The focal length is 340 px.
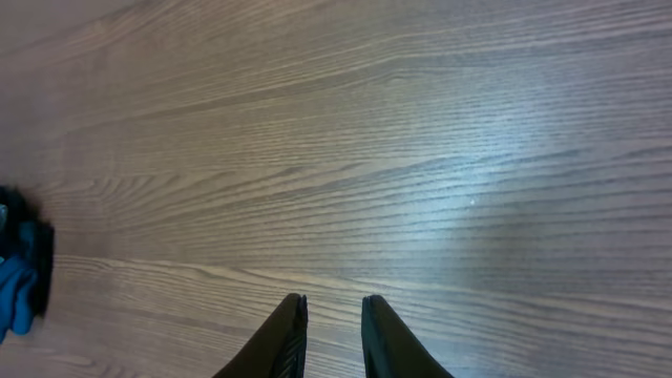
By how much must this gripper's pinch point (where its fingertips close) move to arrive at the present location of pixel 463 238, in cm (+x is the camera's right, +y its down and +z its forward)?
(12.0, 1.2, 21.8)

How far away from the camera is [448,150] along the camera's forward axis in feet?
1.045

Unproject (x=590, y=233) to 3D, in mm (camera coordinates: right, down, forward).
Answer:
(209, 37, 273)

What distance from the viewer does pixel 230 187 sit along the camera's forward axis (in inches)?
16.66

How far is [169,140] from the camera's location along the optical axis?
46.8 centimetres

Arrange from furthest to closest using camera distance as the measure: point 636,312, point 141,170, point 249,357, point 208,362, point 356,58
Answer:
1. point 141,170
2. point 208,362
3. point 356,58
4. point 636,312
5. point 249,357

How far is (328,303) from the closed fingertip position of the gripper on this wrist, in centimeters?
28.8

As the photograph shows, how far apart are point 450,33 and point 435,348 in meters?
0.298

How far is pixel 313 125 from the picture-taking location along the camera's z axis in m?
0.377

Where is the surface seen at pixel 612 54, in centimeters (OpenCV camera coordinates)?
(22.3, -10.6, 26.8)

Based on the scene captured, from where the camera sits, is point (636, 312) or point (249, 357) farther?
point (636, 312)

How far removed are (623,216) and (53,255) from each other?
784mm

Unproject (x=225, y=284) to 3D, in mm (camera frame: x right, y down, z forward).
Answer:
(-135, 121, 426)

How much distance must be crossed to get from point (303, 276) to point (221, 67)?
280mm

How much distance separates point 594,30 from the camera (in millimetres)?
273

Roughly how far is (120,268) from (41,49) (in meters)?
0.427

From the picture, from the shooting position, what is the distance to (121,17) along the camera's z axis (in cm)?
51.3

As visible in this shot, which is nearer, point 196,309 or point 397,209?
point 397,209

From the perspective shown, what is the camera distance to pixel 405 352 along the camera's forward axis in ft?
0.200

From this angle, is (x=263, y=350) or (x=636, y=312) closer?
(x=263, y=350)

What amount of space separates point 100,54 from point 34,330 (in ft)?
1.635

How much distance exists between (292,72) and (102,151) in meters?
0.351

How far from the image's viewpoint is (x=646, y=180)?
259 mm

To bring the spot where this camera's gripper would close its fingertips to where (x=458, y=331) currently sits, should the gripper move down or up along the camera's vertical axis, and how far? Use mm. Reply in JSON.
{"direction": "down", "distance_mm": 98}

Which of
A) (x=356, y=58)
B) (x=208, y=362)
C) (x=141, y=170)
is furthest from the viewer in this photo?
(x=141, y=170)

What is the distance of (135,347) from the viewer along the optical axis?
1.618 ft

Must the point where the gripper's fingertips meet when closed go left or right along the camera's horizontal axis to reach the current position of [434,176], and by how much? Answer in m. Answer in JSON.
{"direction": "right", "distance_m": 0.096}
